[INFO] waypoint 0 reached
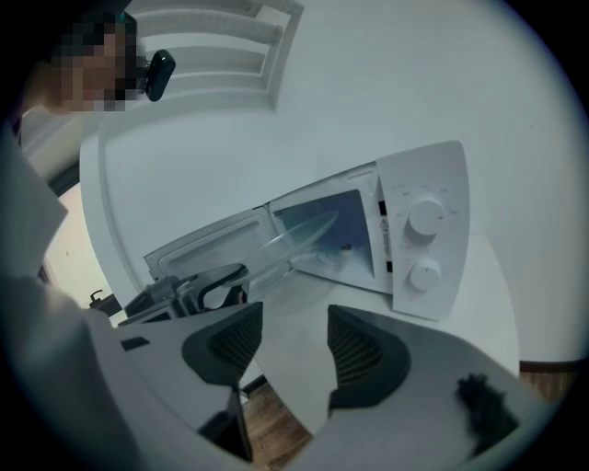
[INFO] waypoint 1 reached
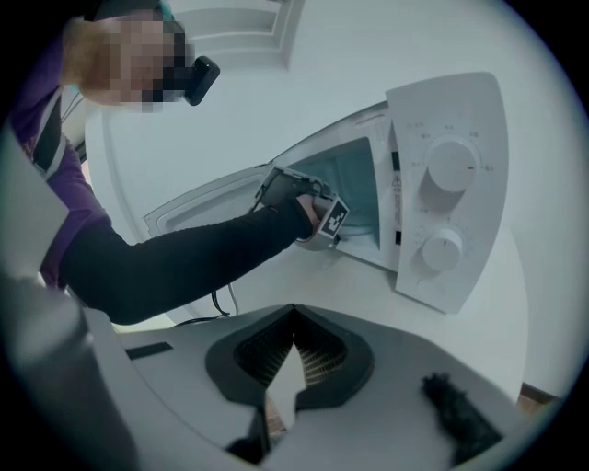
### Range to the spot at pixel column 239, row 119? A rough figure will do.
0.48 m.

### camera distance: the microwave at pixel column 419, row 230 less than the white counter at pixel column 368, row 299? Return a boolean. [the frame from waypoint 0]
True

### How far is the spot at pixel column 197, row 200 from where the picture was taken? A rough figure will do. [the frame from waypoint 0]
0.50 m.

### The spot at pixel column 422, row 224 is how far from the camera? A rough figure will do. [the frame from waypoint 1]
0.10 m.

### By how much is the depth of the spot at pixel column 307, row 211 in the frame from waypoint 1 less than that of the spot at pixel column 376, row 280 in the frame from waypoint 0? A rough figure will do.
0.04 m.

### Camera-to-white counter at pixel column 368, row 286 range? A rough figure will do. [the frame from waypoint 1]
0.21 m.

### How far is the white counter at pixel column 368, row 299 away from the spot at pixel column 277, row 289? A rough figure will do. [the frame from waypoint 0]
0.26 m.

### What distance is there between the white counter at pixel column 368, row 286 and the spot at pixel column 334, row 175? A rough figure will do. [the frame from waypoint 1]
0.40 m.

